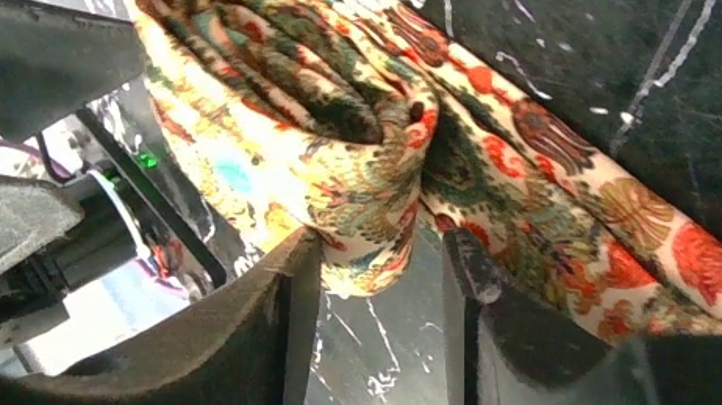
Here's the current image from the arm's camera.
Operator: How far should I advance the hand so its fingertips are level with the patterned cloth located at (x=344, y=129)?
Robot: 1.7 centimetres
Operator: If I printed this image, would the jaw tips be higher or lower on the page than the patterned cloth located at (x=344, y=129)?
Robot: lower
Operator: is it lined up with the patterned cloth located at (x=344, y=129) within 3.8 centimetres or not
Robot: yes
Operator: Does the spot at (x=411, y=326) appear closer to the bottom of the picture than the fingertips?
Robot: yes
